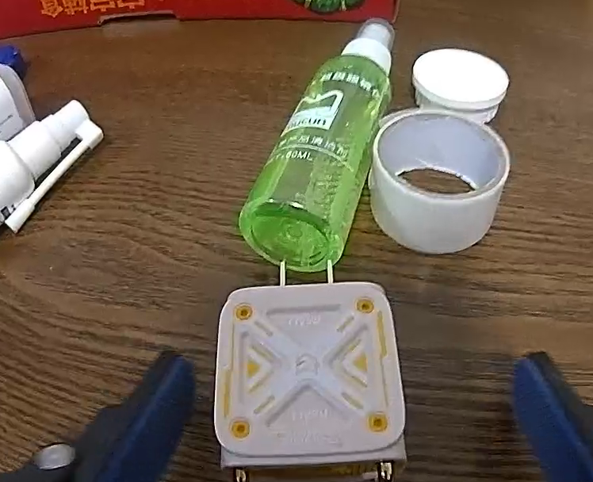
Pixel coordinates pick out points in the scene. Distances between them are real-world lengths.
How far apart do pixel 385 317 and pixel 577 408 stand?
0.150 ft

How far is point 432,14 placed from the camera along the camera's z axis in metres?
0.256

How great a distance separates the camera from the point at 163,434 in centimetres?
9.4

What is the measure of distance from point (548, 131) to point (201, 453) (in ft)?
0.594

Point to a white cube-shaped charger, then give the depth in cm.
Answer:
[311,380], 9.7 cm

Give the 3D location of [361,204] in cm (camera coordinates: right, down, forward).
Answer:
(2.2, -1.2, 16.5)

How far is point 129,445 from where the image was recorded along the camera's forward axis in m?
0.079

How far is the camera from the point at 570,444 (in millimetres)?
74

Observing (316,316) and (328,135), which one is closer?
(316,316)

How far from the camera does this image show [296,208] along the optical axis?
13.1 cm

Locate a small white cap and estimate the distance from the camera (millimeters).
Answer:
(459, 83), 183 millimeters

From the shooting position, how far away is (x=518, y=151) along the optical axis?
0.179m

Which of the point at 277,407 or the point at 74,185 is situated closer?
the point at 277,407

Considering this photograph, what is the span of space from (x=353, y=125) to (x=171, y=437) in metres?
0.104

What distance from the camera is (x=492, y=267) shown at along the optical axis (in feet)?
0.480

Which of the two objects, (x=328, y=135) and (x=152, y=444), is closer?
(x=152, y=444)

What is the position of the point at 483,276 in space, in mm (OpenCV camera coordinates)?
(58, 11, 144)

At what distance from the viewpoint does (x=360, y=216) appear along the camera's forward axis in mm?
163

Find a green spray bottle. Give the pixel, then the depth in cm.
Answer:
[315, 154], 14.0 cm

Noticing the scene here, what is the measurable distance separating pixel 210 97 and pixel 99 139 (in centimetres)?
5.5

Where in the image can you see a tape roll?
(438, 178)
